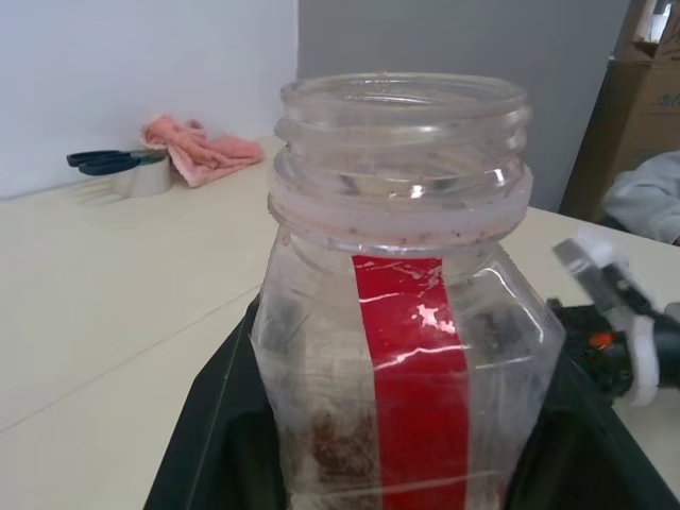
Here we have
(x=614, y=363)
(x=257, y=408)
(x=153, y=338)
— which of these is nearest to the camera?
(x=257, y=408)

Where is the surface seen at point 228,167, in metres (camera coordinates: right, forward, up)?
(-0.172, 0.650, 0.139)

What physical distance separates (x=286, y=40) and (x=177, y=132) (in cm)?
34.0

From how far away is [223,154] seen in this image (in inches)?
25.77

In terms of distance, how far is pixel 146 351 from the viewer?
1.022 ft

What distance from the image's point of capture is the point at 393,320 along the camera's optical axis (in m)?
0.061

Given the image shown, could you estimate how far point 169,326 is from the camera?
336mm

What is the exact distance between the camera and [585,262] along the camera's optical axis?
0.887 ft

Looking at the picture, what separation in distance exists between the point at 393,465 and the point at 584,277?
0.260 meters

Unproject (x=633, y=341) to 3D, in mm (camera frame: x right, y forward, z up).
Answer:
(167, 235, -48)

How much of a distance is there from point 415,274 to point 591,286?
0.831ft

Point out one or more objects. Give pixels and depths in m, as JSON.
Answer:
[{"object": "pink cloth", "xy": [203, 149], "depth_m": 0.608}, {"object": "bottle", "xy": [409, 308], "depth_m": 0.061}]

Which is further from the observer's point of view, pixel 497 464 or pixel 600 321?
pixel 600 321

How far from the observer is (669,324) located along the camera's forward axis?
23.6cm

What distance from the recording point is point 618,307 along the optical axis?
0.832ft

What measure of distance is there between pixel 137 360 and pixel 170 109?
0.483 metres

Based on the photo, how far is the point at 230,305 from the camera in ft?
1.194

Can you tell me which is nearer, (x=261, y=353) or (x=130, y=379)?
(x=261, y=353)
